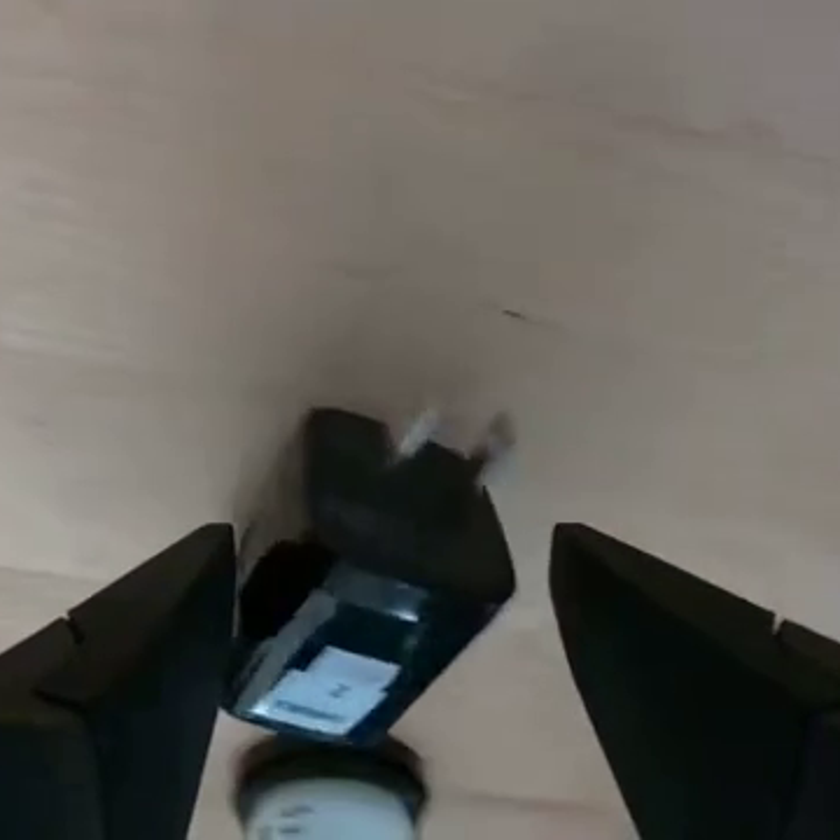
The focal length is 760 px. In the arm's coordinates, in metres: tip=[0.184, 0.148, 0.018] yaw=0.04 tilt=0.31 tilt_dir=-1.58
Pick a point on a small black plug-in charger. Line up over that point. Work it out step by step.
Small black plug-in charger: at (374, 572)
Going straight down, the gripper lands at: (391, 551)
Error right in the picture ≈ -0.004 m
Error up in the picture ≈ 0.009 m, after correcting for the viewing angle (in raw pixels, the point is below the landing spot)
Picture right, in the arm's axes = (cos(yaw), sin(yaw)) = (cos(0.04), sin(0.04)) = (0.999, 0.040)
Picture up, in the arm's axes = (-sin(yaw), cos(yaw)) = (-0.040, 0.999)
Move = error right × picture right + error up × picture up = -0.004 × (0.999, 0.040) + 0.009 × (-0.040, 0.999) = (-0.004, 0.009) m
New position = tip + move = (0.184, 0.148) + (-0.004, 0.009) = (0.180, 0.157) m
Length of the move = √((-0.004)² + 0.009²) = 0.010 m
Lined up already (within 0.02 m)? 0.010 < 0.02, so yes
